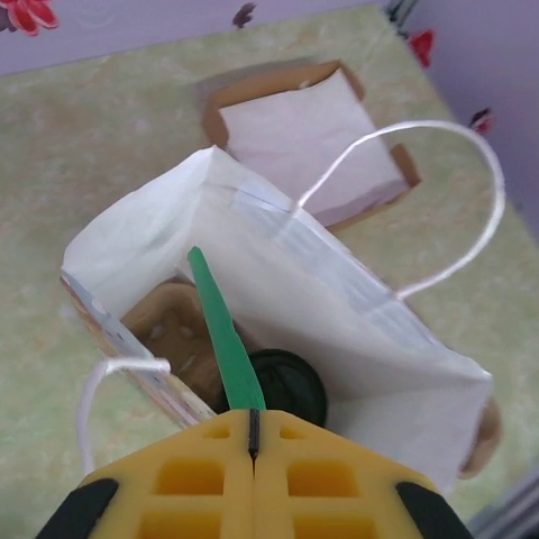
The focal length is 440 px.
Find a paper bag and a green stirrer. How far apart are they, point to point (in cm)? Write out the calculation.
Paper bag: at (340, 304), depth ≈ 29.9 cm
Green stirrer: at (222, 330), depth ≈ 15.3 cm
Difference across the image ≈ 7.1 cm
Depth difference = 29.9 - 15.3 = 14.6 cm
Straight-line distance = sqrt(difference across the image^2 + depth difference^2) = sqrt(7.1^2 + 14.6^2) = 16.2 cm
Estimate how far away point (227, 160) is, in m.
0.251
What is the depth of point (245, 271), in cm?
35.1
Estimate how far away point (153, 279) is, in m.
0.392
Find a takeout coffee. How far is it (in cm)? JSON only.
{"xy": [284, 385], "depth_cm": 35.6}
